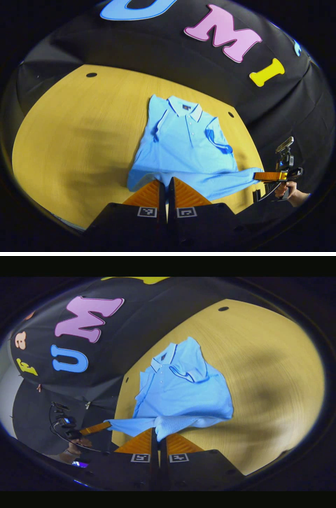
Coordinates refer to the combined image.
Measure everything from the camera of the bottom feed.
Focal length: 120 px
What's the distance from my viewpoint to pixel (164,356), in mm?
501 millimeters

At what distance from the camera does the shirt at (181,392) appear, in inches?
12.8 inches

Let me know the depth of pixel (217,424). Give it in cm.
20.3 centimeters

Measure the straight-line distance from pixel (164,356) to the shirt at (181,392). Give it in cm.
24.8 centimeters

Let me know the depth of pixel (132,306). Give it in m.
0.380 meters

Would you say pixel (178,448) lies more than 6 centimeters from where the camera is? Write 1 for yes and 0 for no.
1

